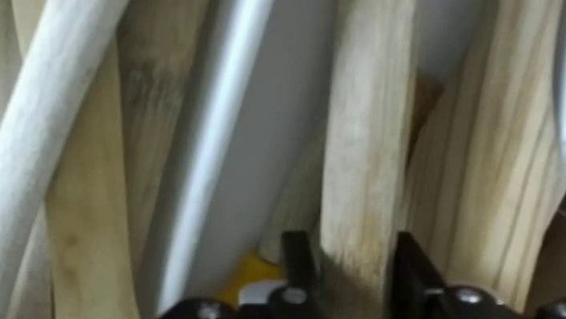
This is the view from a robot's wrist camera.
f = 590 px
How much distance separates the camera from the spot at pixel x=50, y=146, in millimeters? 130 millimeters.
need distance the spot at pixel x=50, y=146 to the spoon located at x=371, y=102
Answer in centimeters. 8.0 centimeters.
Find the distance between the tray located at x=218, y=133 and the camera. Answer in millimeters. 149 millimeters.
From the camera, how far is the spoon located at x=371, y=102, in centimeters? 15.6 centimeters.
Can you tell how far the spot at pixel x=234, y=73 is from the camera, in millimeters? 146 millimeters.
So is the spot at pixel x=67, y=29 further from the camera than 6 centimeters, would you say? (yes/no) Yes.
